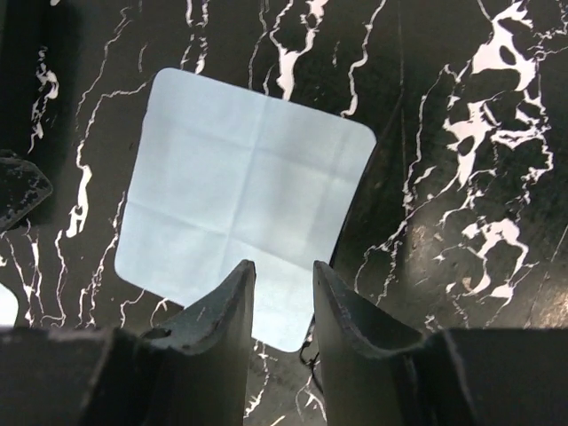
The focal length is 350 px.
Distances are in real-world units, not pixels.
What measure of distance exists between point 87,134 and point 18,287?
0.436 ft

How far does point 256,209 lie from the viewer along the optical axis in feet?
0.652

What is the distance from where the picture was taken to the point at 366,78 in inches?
6.86

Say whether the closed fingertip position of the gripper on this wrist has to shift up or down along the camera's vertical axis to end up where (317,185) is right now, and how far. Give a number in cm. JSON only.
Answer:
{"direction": "up", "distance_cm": 3.6}

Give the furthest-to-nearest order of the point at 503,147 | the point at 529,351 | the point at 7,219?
the point at 503,147
the point at 7,219
the point at 529,351

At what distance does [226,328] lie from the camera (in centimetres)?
7.6

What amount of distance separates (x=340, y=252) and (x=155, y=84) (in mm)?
146

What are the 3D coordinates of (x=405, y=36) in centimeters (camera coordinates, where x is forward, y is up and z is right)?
(16.7, 8.7, 5.7)

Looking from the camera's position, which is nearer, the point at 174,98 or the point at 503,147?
the point at 503,147

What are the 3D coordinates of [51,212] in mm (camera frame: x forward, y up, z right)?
(240, 3, -165)

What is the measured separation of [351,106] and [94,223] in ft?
0.593

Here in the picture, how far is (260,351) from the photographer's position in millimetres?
210

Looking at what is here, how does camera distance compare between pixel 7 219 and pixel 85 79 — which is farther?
pixel 85 79

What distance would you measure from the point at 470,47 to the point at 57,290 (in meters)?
0.297

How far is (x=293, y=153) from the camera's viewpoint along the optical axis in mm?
189

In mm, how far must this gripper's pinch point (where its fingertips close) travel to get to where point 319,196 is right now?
53

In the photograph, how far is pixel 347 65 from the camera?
6.92 inches

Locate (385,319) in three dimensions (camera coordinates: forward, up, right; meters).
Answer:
(0.082, -0.024, 0.023)

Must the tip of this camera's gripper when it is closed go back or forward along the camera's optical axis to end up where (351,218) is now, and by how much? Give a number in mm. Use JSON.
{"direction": "forward", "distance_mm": 36}

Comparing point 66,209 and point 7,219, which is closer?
point 7,219

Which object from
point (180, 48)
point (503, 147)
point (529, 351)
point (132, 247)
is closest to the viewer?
point (529, 351)

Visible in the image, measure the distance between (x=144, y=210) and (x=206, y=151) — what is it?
0.189 ft

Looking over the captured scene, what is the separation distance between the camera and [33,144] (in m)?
0.236

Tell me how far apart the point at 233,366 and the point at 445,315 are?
0.133m

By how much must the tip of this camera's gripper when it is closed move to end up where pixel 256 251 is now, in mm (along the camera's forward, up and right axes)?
(53, -1, -17)

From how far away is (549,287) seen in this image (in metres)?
0.164

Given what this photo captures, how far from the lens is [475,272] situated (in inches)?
6.79
